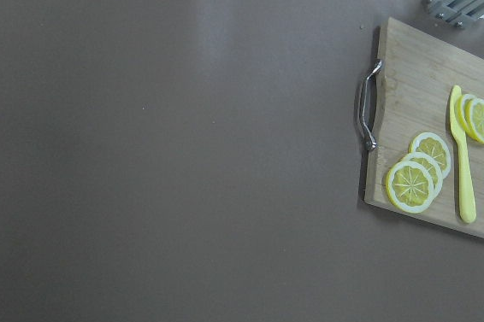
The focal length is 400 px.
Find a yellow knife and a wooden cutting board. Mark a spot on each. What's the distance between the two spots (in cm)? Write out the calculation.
Yellow knife: at (468, 210), depth ≈ 45.2 cm
Wooden cutting board: at (424, 66), depth ≈ 49.4 cm
Offset in the image plane ≈ 17.7 cm
Depth offset = 49.4 - 45.2 = 4.2 cm
Straight-line distance = √(offset in the image plane² + depth offset²) = √(17.7² + 4.2²) = 18.2 cm
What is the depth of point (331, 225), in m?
0.419
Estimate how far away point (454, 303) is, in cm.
44.7
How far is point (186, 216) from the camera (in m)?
0.372
